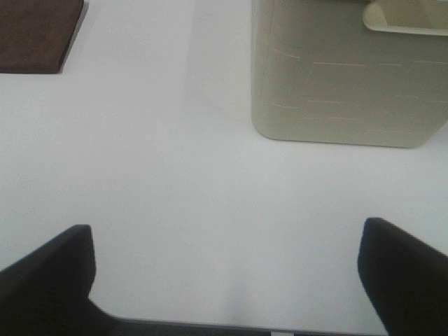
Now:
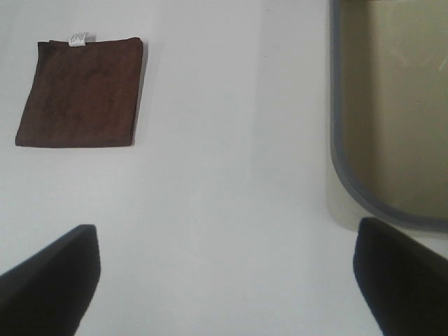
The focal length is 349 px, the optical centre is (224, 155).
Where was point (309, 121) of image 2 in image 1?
[237, 65]
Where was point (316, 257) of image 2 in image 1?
[242, 165]
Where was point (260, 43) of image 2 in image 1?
[194, 11]
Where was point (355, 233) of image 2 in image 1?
[278, 146]
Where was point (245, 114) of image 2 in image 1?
[178, 57]
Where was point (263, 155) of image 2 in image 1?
[194, 88]
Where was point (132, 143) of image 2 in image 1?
[60, 71]
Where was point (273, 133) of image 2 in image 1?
[204, 72]
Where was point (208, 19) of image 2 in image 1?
out of view
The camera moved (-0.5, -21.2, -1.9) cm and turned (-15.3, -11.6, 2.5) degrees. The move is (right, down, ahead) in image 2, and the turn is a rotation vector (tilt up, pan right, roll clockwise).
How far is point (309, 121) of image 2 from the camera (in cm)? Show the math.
Same point in image 1: (237, 65)
Lens distortion: small
Corrected for the turn = (237, 65) rotated by (15.3, 11.6, -2.5) degrees = (309, -52)
Disparity in y = -52 - 121 = -173 px
Pixels from centre = -52 - 155 = -207 px
Depth = (focal length * move down - pixels from centre * move ahead) / disparity = (349 * (-21.2) - (-207) * (-1.9)) / (-173) = (-7398.8 - 393.3) / (-173) = -7792.1 / (-173) = 45.0 cm
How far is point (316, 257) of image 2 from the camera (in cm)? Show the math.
Same point in image 1: (242, 165)
Lens distortion: small
Corrected for the turn = (242, 165) rotated by (15.3, 11.6, -2.5) degrees = (315, 66)
Disparity in y = 66 - 257 = -191 px
Pixels from centre = 66 - 155 = -89 px
Depth = (focal length * move down - pixels from centre * move ahead) / disparity = (349 * (-21.2) - (-89) * (-1.9)) / (-191) = (-7398.8 - 169.1) / (-191) = -7567.9 / (-191) = 39.6 cm
